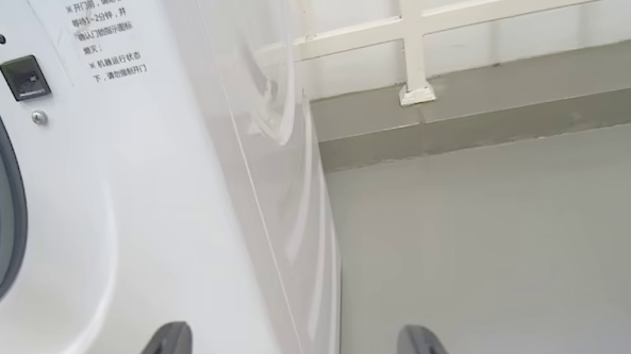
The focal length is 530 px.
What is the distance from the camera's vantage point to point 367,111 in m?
1.14

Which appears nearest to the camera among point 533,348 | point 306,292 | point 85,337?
point 85,337

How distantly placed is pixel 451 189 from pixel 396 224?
132 millimetres

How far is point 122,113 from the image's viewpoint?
10.84 inches

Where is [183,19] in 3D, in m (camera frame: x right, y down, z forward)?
(-0.067, -0.079, 0.270)

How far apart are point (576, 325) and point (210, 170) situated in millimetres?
527

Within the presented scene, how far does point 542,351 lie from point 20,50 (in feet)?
1.96

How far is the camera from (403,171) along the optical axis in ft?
3.43

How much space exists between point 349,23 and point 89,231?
2.699 ft

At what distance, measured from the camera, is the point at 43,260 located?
354 mm

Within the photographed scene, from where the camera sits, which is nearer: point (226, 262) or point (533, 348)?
point (226, 262)

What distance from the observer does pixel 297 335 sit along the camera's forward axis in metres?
0.41

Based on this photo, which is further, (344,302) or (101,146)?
(344,302)

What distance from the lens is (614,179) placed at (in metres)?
0.86

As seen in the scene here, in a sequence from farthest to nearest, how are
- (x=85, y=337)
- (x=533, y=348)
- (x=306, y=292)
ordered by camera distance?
(x=533, y=348) > (x=306, y=292) > (x=85, y=337)

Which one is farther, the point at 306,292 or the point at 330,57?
the point at 330,57

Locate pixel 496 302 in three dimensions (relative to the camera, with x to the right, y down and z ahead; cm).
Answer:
(23.9, 16.6, 68.1)

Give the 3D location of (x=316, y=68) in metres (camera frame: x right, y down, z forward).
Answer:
(0.002, -0.236, 1.193)

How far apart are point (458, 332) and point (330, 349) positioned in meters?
0.18

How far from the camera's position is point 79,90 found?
271mm

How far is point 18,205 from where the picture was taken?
1.098 feet

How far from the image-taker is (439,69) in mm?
1202
